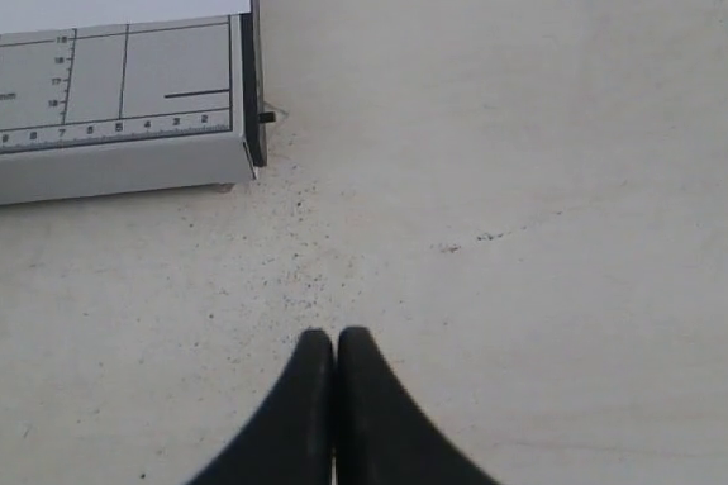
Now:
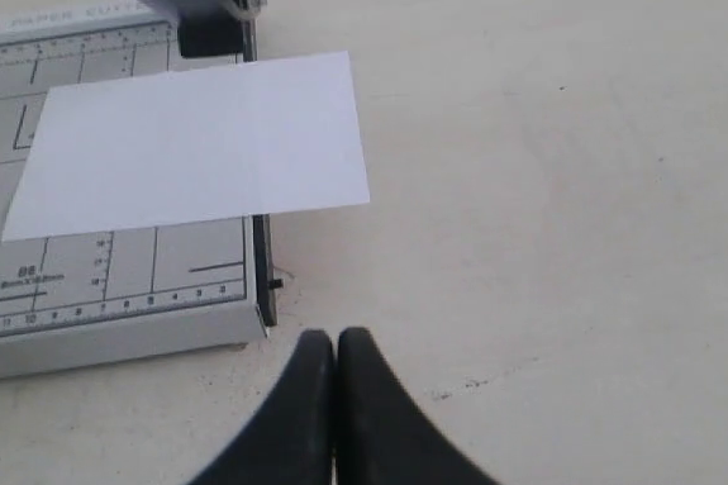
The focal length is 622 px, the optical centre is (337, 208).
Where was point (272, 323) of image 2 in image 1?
[262, 163]
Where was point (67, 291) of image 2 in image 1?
[20, 112]
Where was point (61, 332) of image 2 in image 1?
[13, 158]
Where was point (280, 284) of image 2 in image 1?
[272, 118]
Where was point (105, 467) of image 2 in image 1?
[72, 309]
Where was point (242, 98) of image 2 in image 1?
out of view
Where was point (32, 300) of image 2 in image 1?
out of view
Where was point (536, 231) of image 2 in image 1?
[570, 74]
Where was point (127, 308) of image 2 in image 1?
[91, 134]
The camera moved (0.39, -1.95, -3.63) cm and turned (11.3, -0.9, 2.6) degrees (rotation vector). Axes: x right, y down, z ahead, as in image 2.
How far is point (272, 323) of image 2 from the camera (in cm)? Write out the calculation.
Match in image 1: (262, 163)
Lens distortion: small
Corrected for the turn = (262, 163) rotated by (-11.3, 0.9, -2.6) degrees = (272, 289)
Disparity in y = 289 − 323 = -34 px
Pixels from centre = 289 − 208 = 81 px
Depth = (focal length × move down − pixels from centre × move ahead) ÷ disparity = (622 × (-1.95) − 81 × (-3.63)) ÷ (-34) = (-1212.9 − (-294.03)) ÷ (-34) = -918.87 ÷ (-34) = 27.0 cm
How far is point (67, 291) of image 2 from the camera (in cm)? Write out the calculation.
Match in image 1: (20, 112)
Lens distortion: small
Corrected for the turn = (20, 112) rotated by (-11.3, 0.9, -2.6) degrees = (34, 250)
Disparity in y = 250 − 291 = -41 px
Pixels from centre = 250 − 208 = 42 px
Depth = (focal length × move down − pixels from centre × move ahead) ÷ disparity = (622 × (-1.95) − 42 × (-3.63)) ÷ (-41) = (-1212.9 − (-152.46)) ÷ (-41) = -1060.44 ÷ (-41) = 25.9 cm
